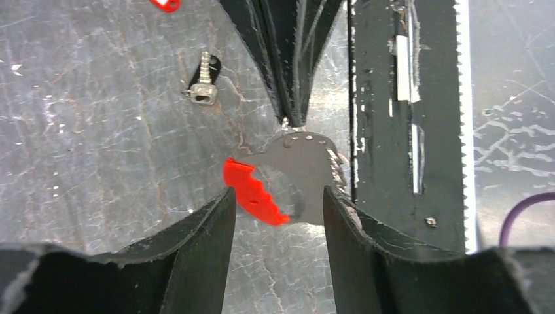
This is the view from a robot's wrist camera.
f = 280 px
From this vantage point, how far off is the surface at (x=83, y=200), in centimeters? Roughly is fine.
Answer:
27
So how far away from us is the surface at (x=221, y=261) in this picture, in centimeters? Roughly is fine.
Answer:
11
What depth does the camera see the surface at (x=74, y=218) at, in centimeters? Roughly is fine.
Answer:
27
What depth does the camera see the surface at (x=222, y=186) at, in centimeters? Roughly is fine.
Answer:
28
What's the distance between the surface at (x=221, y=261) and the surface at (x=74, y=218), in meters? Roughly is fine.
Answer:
0.24
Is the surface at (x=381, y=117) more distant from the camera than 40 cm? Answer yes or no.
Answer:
no
